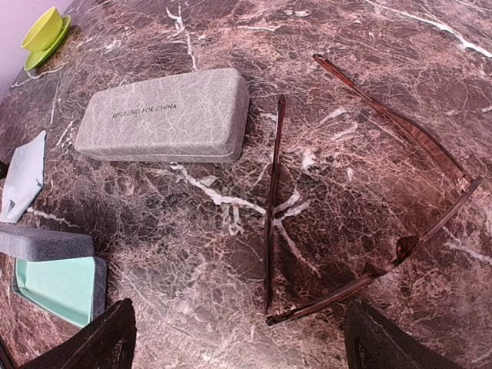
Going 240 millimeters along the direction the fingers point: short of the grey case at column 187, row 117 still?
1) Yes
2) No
2
